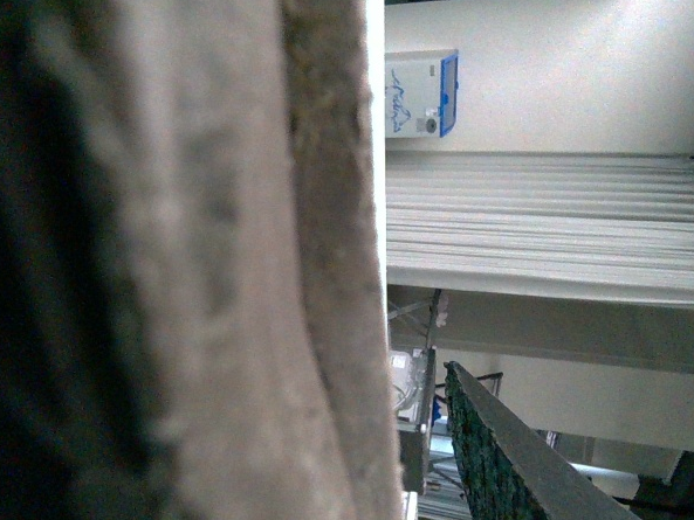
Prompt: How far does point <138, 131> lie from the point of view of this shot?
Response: 65 millimeters

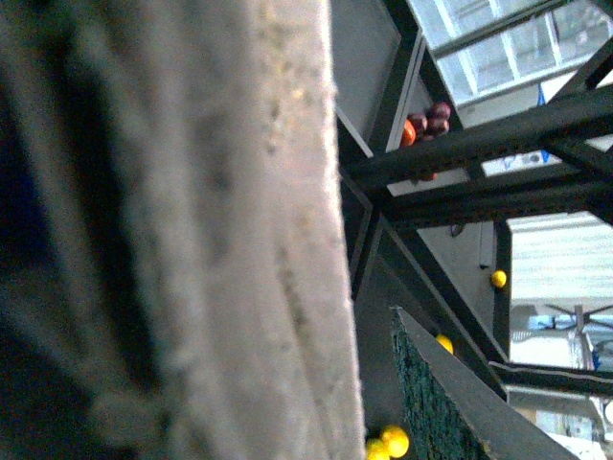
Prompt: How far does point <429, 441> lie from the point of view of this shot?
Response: 79 millimeters

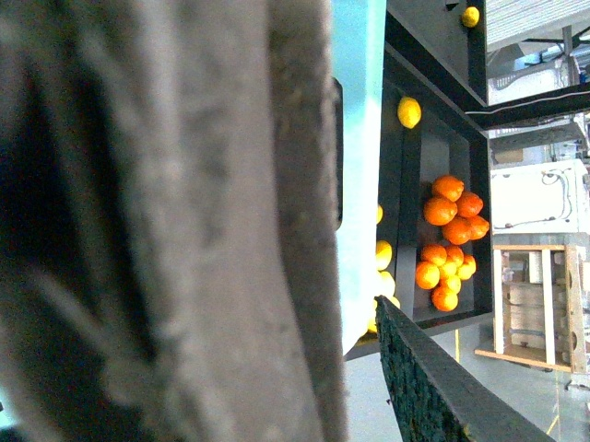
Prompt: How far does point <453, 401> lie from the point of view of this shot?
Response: 64 millimeters

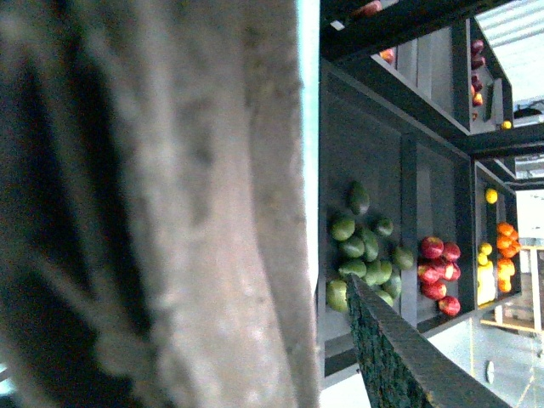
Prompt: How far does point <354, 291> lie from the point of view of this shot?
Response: 91 millimeters

